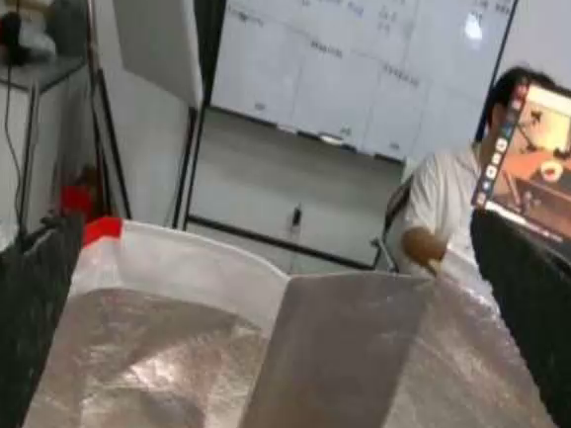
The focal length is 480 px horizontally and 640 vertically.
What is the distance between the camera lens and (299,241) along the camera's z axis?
10.134 feet

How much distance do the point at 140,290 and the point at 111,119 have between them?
2602mm

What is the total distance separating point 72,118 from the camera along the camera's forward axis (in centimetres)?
240.6

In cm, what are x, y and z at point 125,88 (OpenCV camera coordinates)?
(-91.7, -54.0, 269.5)

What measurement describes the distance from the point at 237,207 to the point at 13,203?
4.803 feet

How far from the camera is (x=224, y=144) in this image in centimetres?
284.3

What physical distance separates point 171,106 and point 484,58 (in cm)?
181.9

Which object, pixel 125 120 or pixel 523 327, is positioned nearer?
pixel 523 327

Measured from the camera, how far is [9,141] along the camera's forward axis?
1.600 m

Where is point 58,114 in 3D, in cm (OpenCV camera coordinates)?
(-101.3, -33.5, 207.0)

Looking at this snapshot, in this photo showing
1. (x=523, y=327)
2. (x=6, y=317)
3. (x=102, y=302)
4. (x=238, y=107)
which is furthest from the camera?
(x=238, y=107)

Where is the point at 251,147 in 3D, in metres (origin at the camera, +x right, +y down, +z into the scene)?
(-0.210, -0.296, 2.877)

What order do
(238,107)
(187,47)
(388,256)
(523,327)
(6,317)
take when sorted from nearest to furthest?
1. (6,317)
2. (523,327)
3. (187,47)
4. (388,256)
5. (238,107)

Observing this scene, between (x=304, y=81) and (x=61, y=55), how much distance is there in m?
1.269

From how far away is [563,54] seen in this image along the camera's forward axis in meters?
2.932

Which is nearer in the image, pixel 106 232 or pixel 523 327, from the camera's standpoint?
pixel 523 327

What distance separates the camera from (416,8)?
272.3 centimetres

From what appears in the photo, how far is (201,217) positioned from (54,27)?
1123 millimetres

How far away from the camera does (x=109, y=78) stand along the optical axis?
2.668 meters

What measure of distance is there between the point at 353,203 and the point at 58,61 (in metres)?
1.816

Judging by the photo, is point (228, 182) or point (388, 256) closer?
point (388, 256)

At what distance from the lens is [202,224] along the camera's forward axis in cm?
289.2

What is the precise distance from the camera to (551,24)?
2882 mm
